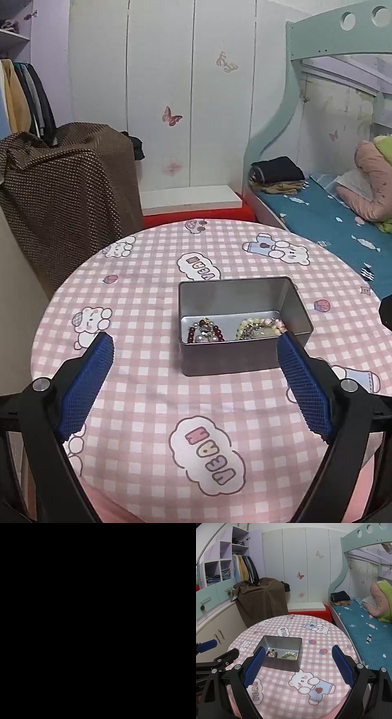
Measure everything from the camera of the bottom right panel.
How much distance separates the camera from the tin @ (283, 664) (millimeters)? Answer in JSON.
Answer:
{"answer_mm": 252}
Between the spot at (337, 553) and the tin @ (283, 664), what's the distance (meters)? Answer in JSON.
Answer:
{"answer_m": 1.783}
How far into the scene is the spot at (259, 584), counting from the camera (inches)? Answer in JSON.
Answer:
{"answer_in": 58.3}
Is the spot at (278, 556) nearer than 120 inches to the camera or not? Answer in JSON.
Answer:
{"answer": true}
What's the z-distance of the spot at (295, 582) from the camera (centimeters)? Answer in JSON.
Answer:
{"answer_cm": 155.2}
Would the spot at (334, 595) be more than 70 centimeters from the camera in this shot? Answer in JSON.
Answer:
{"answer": true}
